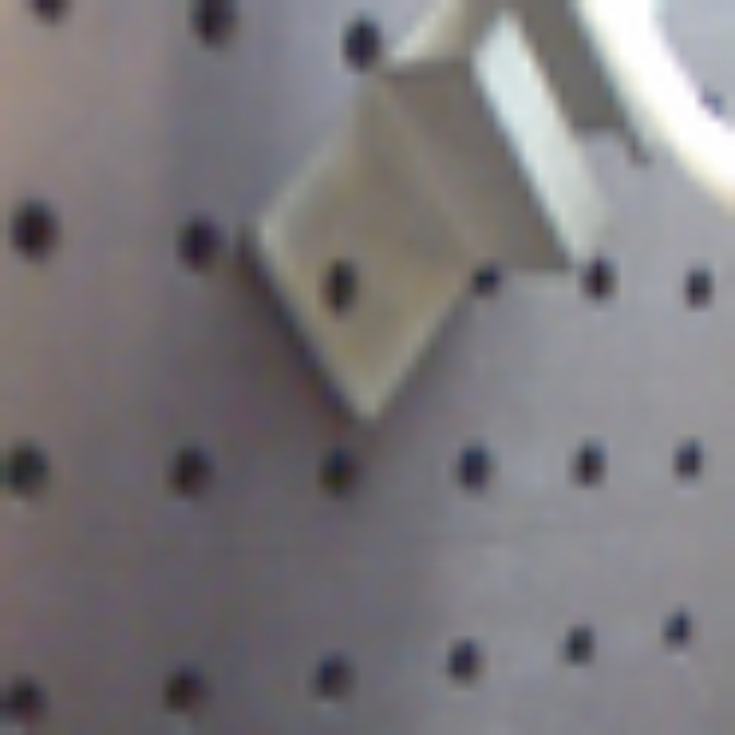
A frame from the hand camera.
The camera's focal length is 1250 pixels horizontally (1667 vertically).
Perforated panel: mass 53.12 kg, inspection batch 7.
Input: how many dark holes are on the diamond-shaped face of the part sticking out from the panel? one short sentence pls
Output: There is one dark hole on that face.
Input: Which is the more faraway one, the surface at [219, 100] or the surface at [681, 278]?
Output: The surface at [681, 278].
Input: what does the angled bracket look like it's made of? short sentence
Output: It looks like it's made of metal.
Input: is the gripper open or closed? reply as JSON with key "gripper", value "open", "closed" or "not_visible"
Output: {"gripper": "not_visible"}
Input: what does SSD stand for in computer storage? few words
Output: Solid-state drive
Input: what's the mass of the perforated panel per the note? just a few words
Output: 53.12 kg
